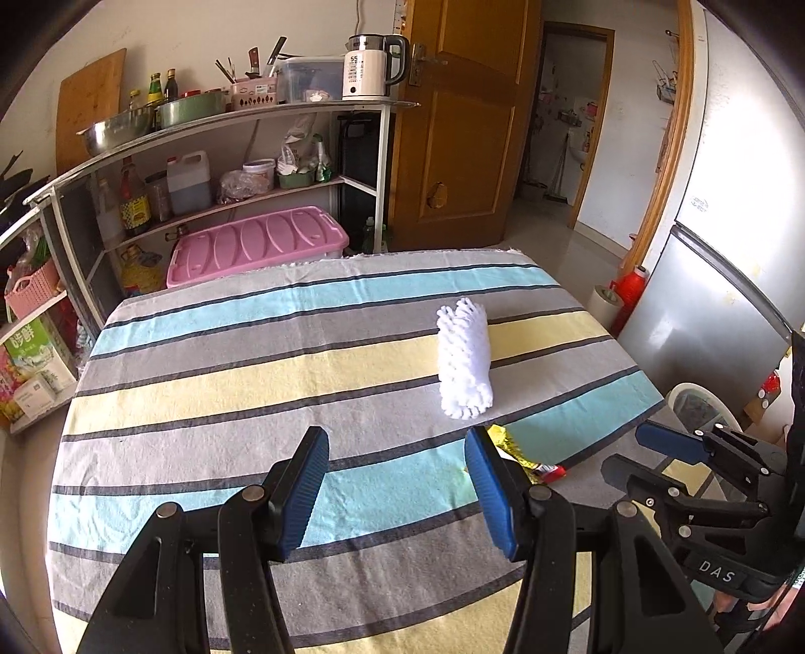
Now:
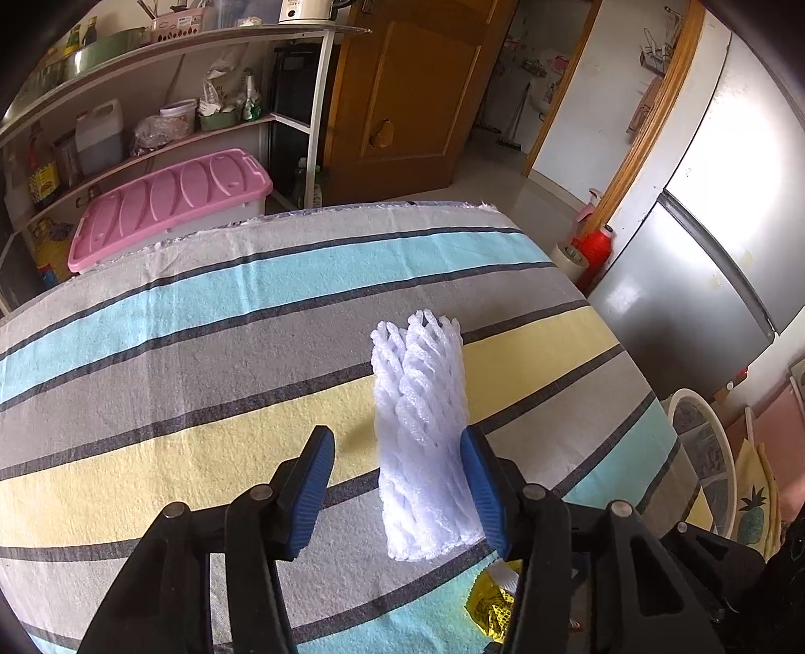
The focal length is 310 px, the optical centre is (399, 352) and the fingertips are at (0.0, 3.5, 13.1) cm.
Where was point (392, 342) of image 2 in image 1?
[449, 315]
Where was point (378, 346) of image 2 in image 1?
[441, 316]
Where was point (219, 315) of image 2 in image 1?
[343, 303]
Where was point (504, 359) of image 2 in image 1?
[514, 333]
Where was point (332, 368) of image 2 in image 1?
[411, 330]
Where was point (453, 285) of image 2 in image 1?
[484, 296]
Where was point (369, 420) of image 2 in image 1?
[432, 354]
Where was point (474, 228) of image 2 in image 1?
[501, 264]
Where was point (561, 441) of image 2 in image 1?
[554, 380]
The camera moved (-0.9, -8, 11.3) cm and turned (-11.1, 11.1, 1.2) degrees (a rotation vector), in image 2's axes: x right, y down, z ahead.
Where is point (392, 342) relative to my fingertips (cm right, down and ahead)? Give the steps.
In image 1: (449, 315)
Lens distortion: small
With the camera's turn undone = (449, 315) rotated by (11.1, -11.1, -1.2) degrees = (388, 252)
Shift in y = 252 - 342 = -90 px
Pixels from centre = 252 - 352 = -100 px
Depth = (focal length * move down - pixels from centre * move ahead) / shift = (310 * (-8) - (-100) * 11.3) / (-90) = (-2480 - (-1130)) / (-90) = -1350 / (-90) = 15.0 cm
Right of the camera = (x - centre x) * depth / focal length = (392 - 399) * 15.0 / 310 = -0.3 cm
Down from the camera = (y - centre y) * depth / focal length = (342 - 352) * 15.0 / 310 = -0.5 cm
Offset = (right, down, depth) - fingertips = (-0.3, -0.5, 15.0) - (0.0, 3.5, 13.1) = (-0.3, -4.0, 1.9) cm
If I closed now, would that point be between the fingertips? no
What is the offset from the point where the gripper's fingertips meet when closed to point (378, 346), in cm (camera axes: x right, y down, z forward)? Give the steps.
In image 1: (441, 316)
Lens distortion: small
With the camera's turn undone = (441, 316) rotated by (11.1, -11.1, -1.2) degrees = (380, 253)
Shift in y = 253 - 346 = -93 px
Pixels from centre = 253 - 352 = -99 px
Depth = (focal length * move down - pixels from centre * move ahead) / shift = (310 * (-8) - (-99) * 11.3) / (-93) = (-2480 - (-1118.7)) / (-93) = -1361.3 / (-93) = 14.6 cm
Right of the camera = (x - centre x) * depth / focal length = (378 - 399) * 14.6 / 310 = -1.0 cm
Down from the camera = (y - centre y) * depth / focal length = (346 - 352) * 14.6 / 310 = -0.3 cm
Offset = (right, down, depth) - fingertips = (-1.0, -0.3, 14.6) - (0.0, 3.5, 13.1) = (-1.0, -3.8, 1.5) cm
If I closed now, would that point be between the fingertips? no
